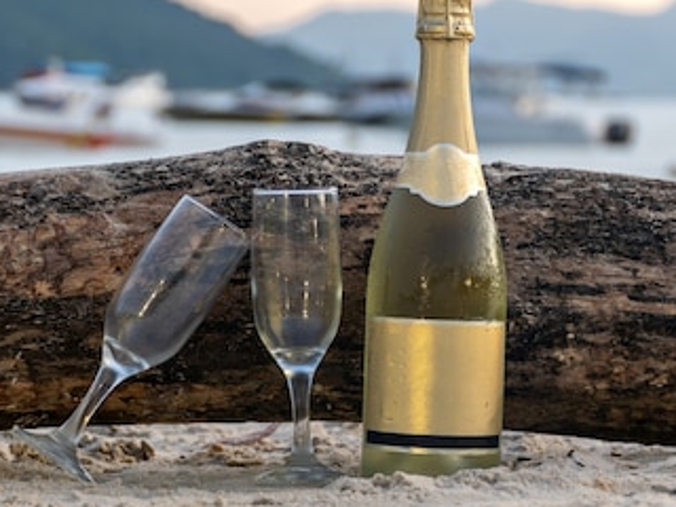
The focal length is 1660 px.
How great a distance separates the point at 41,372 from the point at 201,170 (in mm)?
609

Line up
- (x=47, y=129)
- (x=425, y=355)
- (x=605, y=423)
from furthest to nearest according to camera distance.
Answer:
(x=47, y=129)
(x=605, y=423)
(x=425, y=355)

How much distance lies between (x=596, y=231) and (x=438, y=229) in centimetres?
65

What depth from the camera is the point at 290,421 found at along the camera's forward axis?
4.18 m

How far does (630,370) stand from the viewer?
12.8ft

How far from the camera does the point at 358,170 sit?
4006 mm

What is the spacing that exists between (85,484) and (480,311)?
3.15 feet

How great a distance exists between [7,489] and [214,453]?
0.75m

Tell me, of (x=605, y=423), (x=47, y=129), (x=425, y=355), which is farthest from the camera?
(x=47, y=129)

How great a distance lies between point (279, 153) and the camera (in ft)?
13.1

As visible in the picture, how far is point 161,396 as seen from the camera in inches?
154

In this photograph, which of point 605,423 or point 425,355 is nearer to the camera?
point 425,355

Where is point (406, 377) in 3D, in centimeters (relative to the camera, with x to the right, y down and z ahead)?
(14, 25, 334)

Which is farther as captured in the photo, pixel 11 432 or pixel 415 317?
pixel 11 432

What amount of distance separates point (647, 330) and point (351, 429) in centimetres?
115

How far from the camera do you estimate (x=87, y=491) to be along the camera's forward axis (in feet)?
11.7

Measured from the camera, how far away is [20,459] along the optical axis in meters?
4.03

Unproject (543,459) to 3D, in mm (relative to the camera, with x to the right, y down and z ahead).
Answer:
(487, 487, 3926)

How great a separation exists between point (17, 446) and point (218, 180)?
34.1 inches

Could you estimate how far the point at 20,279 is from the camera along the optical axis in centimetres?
378

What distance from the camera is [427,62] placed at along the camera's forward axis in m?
3.54

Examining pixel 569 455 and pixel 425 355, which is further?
pixel 569 455

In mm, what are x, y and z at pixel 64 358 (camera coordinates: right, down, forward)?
(-627, 240, 3812)
